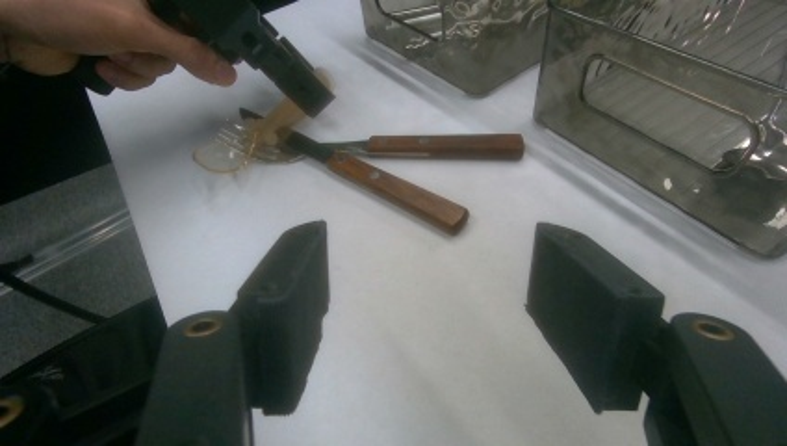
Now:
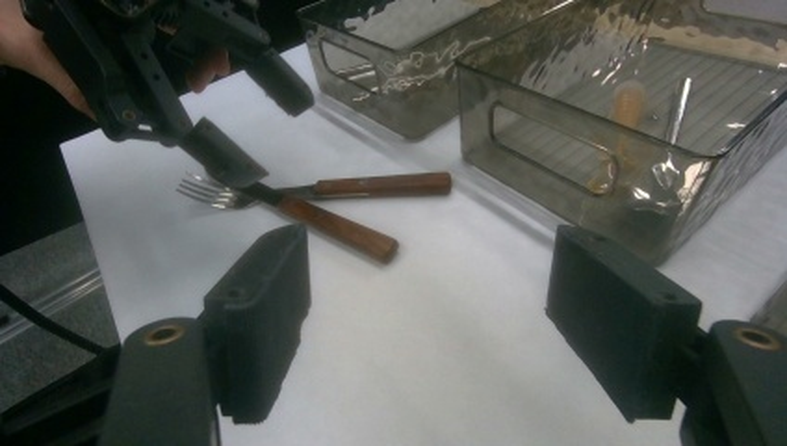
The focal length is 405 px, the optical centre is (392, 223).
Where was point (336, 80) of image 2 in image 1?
[389, 23]
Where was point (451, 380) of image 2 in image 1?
[534, 372]
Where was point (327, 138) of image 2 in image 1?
[377, 89]
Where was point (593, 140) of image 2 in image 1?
[728, 104]
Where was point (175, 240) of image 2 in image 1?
[213, 194]
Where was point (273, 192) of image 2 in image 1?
[319, 146]
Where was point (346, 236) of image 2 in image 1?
[406, 201]
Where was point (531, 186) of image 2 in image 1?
[622, 156]
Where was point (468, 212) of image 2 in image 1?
[543, 181]
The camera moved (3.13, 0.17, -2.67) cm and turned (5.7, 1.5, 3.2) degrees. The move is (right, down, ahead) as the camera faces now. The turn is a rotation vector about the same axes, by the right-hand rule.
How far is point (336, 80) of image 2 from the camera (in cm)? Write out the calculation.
In image 1: (389, 23)
Lens distortion: small
Without the rotation = (389, 23) rotated by (-5.7, -1.5, -3.2) degrees = (369, 71)
Parallax in x = 369 - 336 = 33 px
Pixels from centre = 369 - 392 = -23 px
Depth = (focal length * move right - pixels from centre * move ahead) / parallax = (405 * 3.13 - (-23) * (-2.67)) / 33 = (1267.65 - 61.41) / 33 = 1206.24 / 33 = 36.6 cm
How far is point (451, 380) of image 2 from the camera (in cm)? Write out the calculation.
In image 1: (534, 372)
Lens distortion: small
Without the rotation = (534, 372) rotated by (-5.7, -1.5, -3.2) degrees = (537, 410)
Parallax in x = 537 - 451 = 86 px
Pixels from centre = 537 - 392 = 145 px
Depth = (focal length * move right - pixels from centre * move ahead) / parallax = (405 * 3.13 - 145 * (-2.67)) / 86 = (1267.65 - (-387.15)) / 86 = 1654.8 / 86 = 19.2 cm
